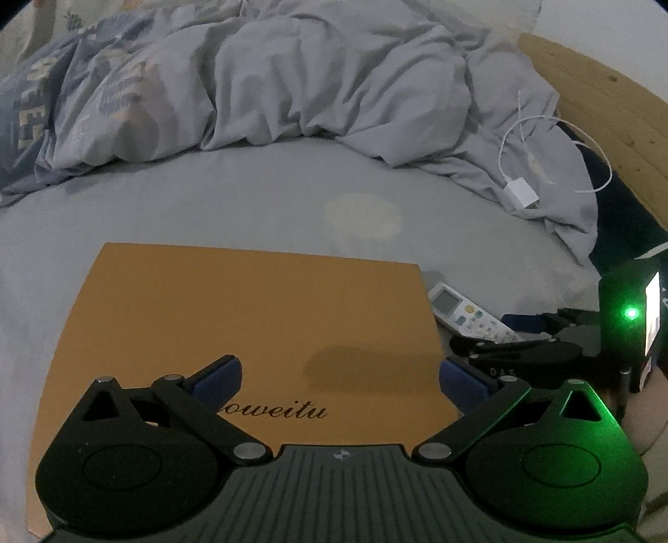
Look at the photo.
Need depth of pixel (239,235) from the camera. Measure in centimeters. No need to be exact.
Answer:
roughly 31cm
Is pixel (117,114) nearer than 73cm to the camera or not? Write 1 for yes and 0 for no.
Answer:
1
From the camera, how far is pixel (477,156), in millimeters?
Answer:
roughly 476mm
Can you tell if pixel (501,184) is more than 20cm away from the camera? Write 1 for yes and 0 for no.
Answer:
1
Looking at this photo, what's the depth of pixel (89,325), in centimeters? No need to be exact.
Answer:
roughly 16cm
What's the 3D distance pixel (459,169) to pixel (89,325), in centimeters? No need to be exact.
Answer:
roughly 53cm
